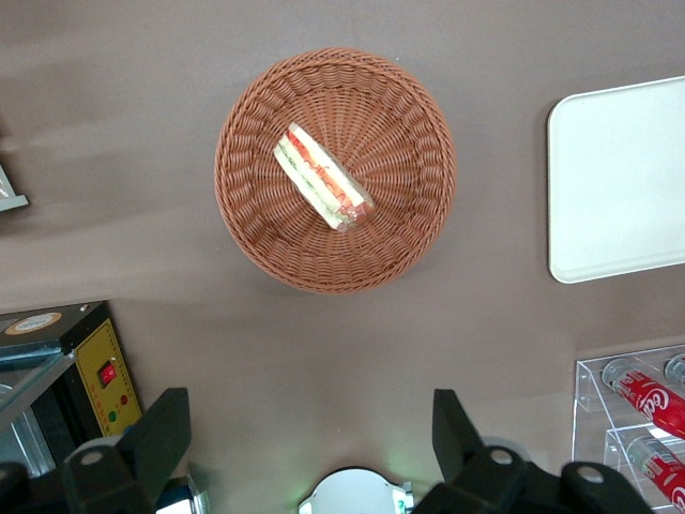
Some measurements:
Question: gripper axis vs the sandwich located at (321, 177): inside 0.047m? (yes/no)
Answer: no

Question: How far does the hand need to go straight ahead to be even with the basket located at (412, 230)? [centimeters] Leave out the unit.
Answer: 39.6

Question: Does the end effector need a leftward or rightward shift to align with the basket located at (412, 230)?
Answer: right

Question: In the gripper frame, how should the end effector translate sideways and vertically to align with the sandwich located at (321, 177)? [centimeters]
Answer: left by 1.2, then up by 9.6

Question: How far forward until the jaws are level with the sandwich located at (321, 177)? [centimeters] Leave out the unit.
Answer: 31.5

